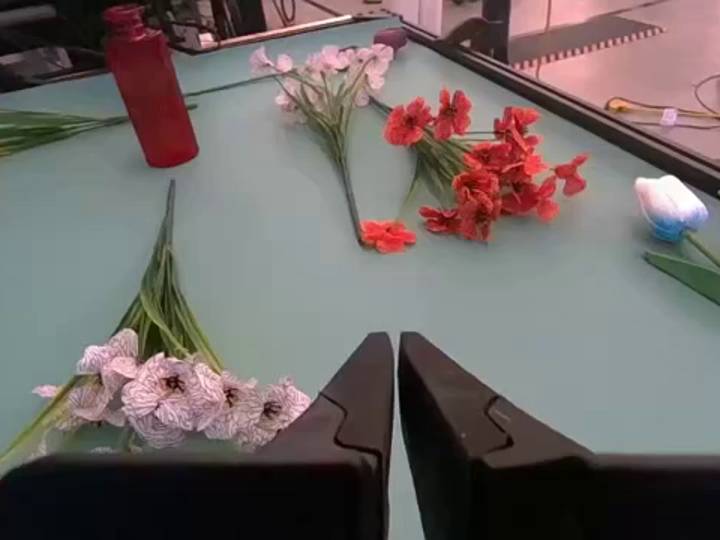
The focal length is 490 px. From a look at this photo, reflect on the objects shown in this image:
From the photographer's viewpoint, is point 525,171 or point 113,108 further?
point 113,108

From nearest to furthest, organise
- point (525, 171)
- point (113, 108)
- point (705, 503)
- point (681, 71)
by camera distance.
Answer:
point (705, 503) < point (525, 171) < point (113, 108) < point (681, 71)

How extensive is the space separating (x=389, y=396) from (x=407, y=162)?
37.2 centimetres

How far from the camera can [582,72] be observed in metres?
3.018

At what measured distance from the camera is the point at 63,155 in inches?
19.74

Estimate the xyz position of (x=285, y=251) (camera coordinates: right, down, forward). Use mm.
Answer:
(-53, -13, 343)

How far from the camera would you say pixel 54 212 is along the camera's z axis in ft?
1.349

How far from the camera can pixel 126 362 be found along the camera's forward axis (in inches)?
8.98

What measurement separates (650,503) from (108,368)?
232 mm

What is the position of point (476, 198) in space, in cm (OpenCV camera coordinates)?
(7.9, -4.8, 33.1)

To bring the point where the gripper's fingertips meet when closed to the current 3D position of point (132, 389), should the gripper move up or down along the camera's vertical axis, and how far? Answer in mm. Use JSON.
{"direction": "down", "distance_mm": 30}

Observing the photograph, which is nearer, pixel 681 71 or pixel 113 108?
pixel 113 108

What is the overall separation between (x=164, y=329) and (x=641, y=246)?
11.52 inches

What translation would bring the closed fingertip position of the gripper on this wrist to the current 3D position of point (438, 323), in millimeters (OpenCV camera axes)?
(36, 12, 169)

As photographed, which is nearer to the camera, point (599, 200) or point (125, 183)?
point (599, 200)

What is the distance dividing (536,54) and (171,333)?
3.645 m

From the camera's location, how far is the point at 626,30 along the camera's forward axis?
3.515 meters

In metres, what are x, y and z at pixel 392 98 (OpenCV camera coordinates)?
(0.035, -0.190, 0.536)

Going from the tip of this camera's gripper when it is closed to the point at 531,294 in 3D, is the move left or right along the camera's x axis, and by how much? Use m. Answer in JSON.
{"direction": "right", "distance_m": 0.093}

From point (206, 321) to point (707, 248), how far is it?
0.313 m

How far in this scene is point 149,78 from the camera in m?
0.411

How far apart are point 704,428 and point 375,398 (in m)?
0.211

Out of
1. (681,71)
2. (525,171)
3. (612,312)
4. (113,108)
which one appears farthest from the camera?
(681,71)

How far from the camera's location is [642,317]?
0.267 metres

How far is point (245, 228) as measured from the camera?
36.8 cm

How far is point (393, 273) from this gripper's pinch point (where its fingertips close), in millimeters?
206

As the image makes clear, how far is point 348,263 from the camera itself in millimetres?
327
